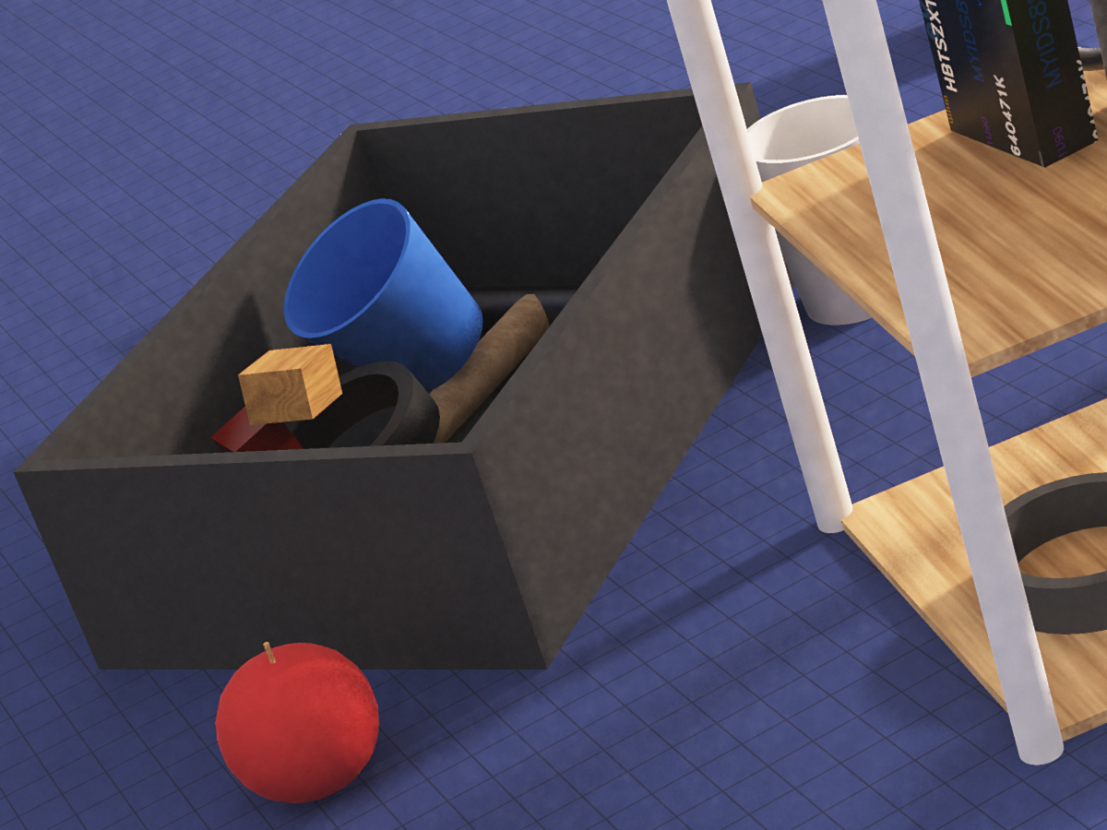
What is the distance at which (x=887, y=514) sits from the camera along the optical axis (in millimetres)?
1353

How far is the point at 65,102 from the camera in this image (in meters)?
2.270

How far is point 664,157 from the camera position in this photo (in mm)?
1603

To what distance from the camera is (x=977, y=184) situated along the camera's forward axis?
1.225 metres

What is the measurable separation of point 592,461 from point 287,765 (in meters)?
0.228

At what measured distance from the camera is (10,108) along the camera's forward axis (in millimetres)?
2298

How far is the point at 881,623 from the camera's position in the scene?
4.214 feet

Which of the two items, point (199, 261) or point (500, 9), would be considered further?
point (500, 9)

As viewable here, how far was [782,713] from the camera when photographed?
1.245 m

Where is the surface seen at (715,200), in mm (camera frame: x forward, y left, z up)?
(1519, -86, 114)

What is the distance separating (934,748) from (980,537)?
12.2cm

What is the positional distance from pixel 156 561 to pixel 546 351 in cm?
22.2

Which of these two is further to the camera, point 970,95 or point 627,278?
point 627,278

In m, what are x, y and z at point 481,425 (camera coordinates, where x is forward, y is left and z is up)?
(1.299, 0.033, -0.005)

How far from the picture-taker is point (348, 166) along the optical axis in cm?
166.7

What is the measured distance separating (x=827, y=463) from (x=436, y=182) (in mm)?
415
